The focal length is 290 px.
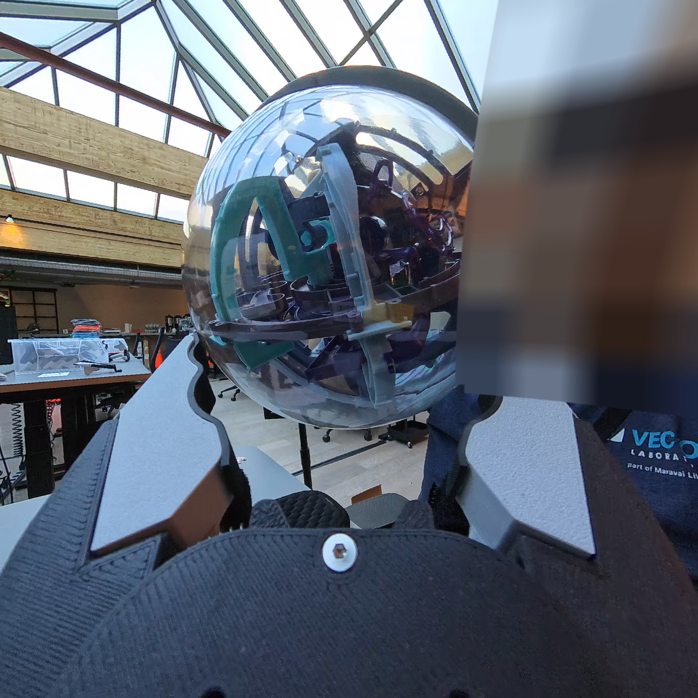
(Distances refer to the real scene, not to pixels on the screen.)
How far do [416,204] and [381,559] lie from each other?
10.1cm

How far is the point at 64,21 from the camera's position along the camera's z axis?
432.2 centimetres

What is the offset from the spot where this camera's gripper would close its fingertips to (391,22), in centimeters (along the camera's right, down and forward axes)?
(57.0, -433.2, 374.8)

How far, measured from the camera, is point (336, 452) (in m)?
2.446

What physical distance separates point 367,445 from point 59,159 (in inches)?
171.35

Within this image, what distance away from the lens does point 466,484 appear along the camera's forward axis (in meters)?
0.068

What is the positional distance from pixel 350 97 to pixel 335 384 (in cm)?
10.3

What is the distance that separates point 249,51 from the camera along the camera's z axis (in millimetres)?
4839

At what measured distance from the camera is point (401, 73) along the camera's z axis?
0.104 metres

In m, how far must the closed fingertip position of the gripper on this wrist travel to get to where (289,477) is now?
0.527

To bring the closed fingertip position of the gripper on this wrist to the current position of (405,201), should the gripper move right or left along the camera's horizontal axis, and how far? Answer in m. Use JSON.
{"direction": "right", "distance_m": 0.020}

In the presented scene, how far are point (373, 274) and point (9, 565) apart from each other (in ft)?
0.341

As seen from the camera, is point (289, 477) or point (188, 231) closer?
point (188, 231)

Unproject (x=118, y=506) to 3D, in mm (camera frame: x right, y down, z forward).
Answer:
(-48, 33, 61)

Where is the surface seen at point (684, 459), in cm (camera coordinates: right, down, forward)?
(28.7, 9.5, 25.1)

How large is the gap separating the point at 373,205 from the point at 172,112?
5.253 metres

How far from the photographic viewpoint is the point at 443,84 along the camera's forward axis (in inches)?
166.92

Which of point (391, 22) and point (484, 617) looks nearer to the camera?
point (484, 617)

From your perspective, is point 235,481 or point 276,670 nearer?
point 276,670

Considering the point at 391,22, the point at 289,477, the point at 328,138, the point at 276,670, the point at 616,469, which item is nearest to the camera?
the point at 276,670

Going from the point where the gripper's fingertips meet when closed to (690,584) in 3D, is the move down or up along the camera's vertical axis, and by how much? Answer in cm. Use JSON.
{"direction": "down", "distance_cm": 5.4}

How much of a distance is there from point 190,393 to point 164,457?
0.077ft

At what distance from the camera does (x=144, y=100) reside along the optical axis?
3.564 metres

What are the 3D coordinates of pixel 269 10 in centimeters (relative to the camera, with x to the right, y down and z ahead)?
(-114.9, -489.9, 423.7)

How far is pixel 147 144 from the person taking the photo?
3.591 metres

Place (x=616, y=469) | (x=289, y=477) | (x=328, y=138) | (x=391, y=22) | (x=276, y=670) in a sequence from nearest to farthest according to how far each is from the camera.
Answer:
(x=276, y=670) → (x=616, y=469) → (x=328, y=138) → (x=289, y=477) → (x=391, y=22)

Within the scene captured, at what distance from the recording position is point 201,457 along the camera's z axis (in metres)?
0.071
